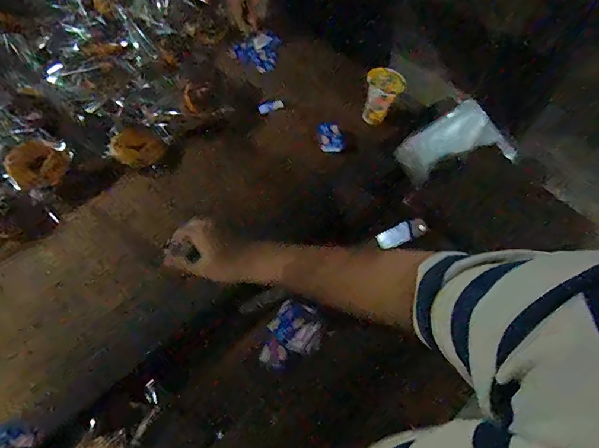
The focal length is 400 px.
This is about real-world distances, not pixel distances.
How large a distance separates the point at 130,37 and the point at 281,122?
1.422 ft

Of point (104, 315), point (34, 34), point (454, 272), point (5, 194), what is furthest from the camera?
point (34, 34)

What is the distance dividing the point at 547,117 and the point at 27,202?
0.798 m

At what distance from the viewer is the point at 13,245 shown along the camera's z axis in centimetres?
66.2

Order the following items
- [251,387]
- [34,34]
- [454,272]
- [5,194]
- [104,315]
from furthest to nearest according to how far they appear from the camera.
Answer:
1. [34,34]
2. [5,194]
3. [104,315]
4. [251,387]
5. [454,272]

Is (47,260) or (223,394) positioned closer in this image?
(223,394)

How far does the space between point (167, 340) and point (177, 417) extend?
0.117 m

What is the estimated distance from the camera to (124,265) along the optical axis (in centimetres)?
64.9

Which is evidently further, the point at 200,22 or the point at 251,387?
the point at 200,22

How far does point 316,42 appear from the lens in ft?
2.797

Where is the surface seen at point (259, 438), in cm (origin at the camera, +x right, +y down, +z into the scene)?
(-5.0, 27.1, 50.1)

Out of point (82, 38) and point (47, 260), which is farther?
point (82, 38)

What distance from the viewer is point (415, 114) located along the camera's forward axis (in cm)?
71.1

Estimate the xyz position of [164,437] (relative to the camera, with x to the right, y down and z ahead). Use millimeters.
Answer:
(-163, 257, 479)

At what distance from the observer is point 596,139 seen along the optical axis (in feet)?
1.461

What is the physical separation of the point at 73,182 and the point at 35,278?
0.577 ft

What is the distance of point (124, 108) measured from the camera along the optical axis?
0.755 meters

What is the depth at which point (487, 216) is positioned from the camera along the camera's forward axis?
0.638 meters

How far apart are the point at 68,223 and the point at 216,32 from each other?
1.782ft

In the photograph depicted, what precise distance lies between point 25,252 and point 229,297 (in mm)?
358

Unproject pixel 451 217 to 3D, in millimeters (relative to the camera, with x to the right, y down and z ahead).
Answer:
(259, -12, 680)

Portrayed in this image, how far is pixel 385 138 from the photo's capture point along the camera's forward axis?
0.764 meters

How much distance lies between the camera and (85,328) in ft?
1.957
